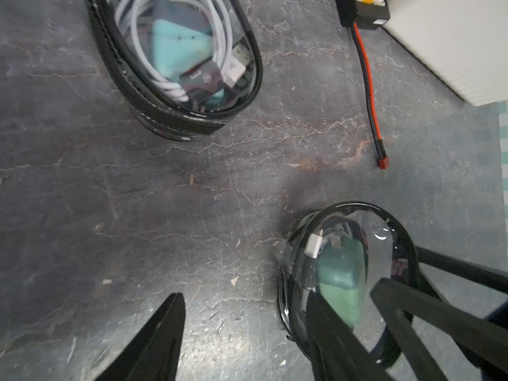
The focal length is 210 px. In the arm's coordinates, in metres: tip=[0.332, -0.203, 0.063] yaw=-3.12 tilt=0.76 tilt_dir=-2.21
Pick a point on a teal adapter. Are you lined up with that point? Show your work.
Teal adapter: at (176, 43)
Where the gripper would land if lowered straight down: (203, 275)
Gap right in the picture ~ -0.028 m
Gap up in the picture ~ 0.123 m
Picture right, in the arm's axes = (cos(yaw), sin(yaw)) = (cos(-3.12), sin(-3.12)) = (-1.000, -0.022)
Picture up, in the arm's axes = (-sin(yaw), cos(yaw)) = (0.022, -1.000)
Move = gap right * picture right + gap up * picture up = -0.028 * (-1.000, -0.022) + 0.123 * (0.022, -1.000) = (0.031, -0.122) m
Goal = tip + move = (0.332, -0.203) + (0.031, -0.122) = (0.363, -0.325) m
Distance to move = sqrt(0.031**2 + (-0.122)**2) = 0.126 m
Lined up (within 0.02 m)? 0.126 >= 0.02, so no
